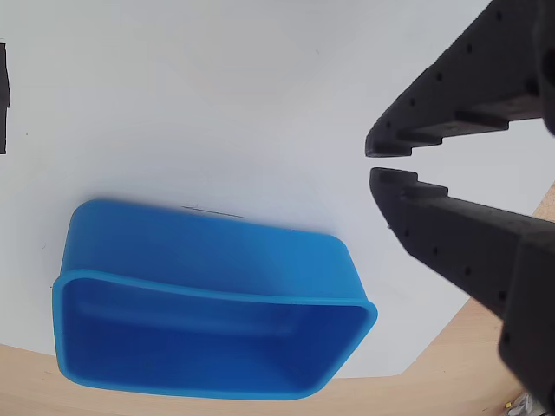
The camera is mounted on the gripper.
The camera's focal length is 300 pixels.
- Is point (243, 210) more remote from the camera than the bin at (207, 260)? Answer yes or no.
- Yes.
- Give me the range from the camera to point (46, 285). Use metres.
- Approximately 0.329 m.
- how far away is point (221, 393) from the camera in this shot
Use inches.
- Approximately 13.2 in.
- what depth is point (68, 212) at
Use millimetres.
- Approximately 282 mm.
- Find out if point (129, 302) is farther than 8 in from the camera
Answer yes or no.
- Yes.
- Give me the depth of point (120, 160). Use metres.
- Approximately 0.258 m.
